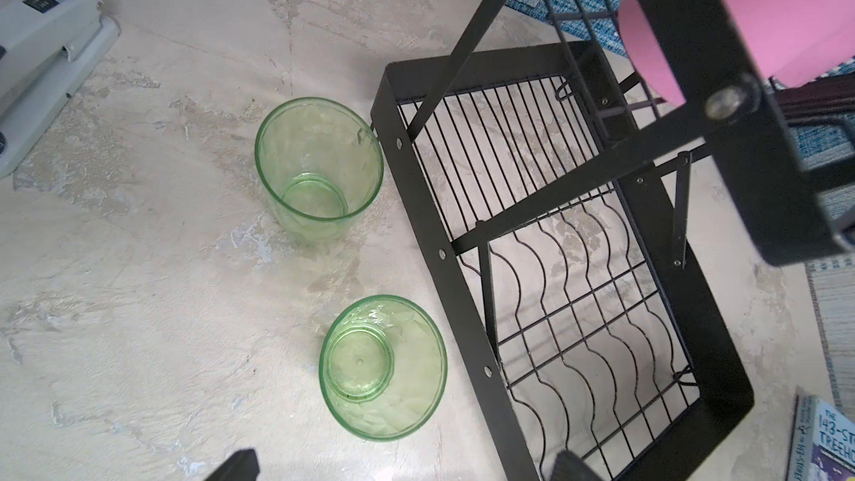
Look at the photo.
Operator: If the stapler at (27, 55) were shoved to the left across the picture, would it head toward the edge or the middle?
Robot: The edge.
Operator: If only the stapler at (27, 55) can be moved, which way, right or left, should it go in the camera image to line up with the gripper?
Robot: Right.
